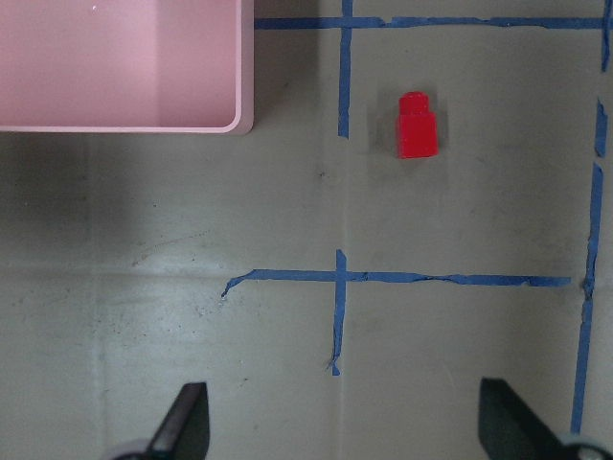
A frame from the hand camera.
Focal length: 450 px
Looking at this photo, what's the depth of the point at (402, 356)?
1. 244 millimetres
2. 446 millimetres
2.
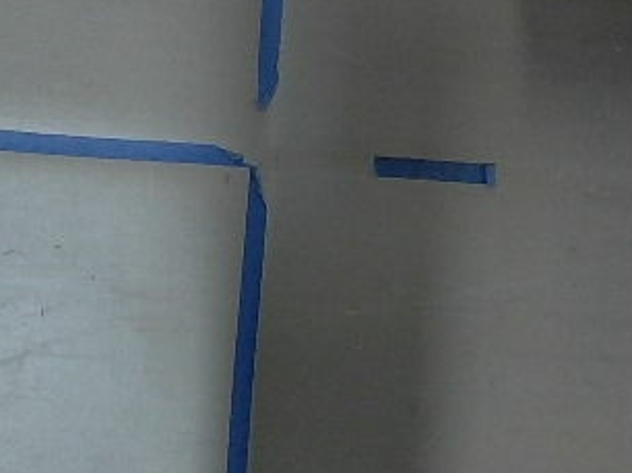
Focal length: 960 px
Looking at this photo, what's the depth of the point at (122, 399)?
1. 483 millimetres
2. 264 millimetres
1.
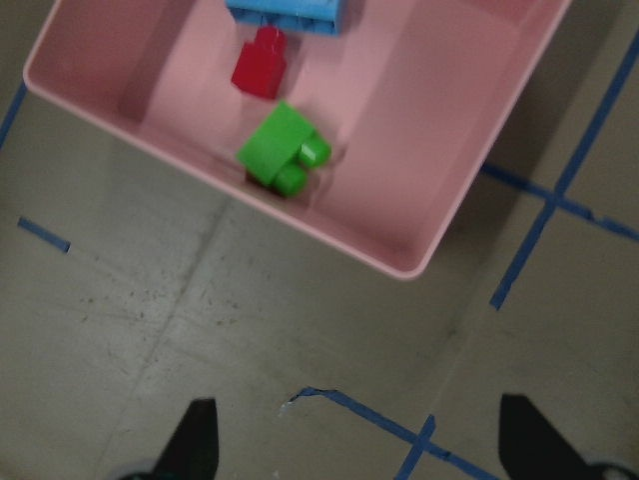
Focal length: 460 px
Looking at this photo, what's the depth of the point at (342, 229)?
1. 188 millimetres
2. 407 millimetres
2.
